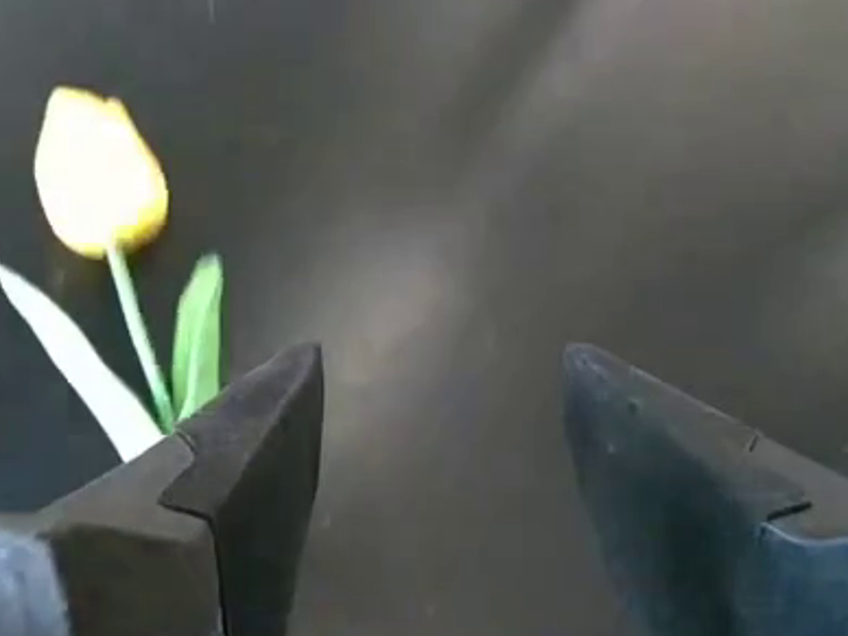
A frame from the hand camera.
**find the forward offset of the yellow bloom from the fingertips along the approach axis
No need to be exact. Tell me briefly.**
The yellow bloom: 12cm.

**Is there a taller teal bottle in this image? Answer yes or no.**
No.

